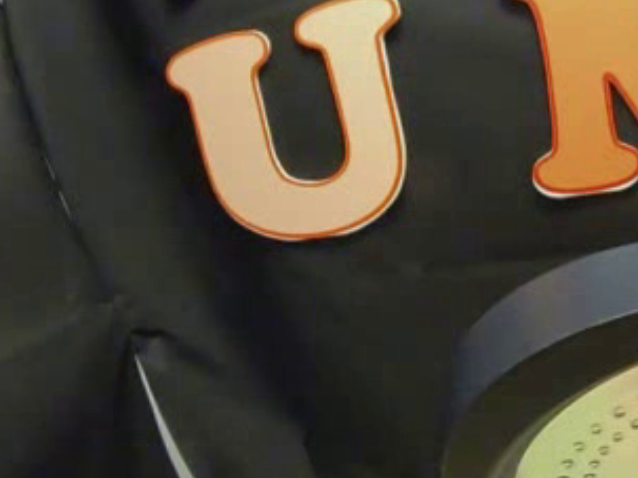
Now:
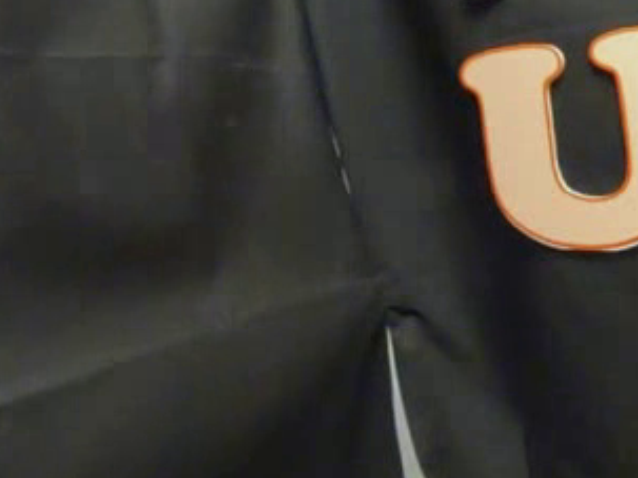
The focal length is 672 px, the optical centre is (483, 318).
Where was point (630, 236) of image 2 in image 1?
[358, 216]
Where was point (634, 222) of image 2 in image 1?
[360, 200]
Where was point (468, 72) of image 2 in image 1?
[174, 70]
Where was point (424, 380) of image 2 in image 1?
[184, 400]
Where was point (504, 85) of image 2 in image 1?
[211, 78]
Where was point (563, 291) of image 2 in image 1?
[305, 284]
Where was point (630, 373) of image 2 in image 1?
[385, 359]
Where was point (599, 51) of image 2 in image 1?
[304, 29]
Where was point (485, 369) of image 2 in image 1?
[242, 378]
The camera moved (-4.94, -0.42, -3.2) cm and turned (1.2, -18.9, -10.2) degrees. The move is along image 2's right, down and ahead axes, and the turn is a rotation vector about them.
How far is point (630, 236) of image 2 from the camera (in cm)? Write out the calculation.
Match in image 1: (358, 216)
Lens distortion: too large to triangulate
Depth by eye: about 80.0 cm
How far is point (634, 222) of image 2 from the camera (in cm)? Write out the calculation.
Match in image 1: (360, 200)
Lens distortion: too large to triangulate
Depth by eye: about 79.1 cm
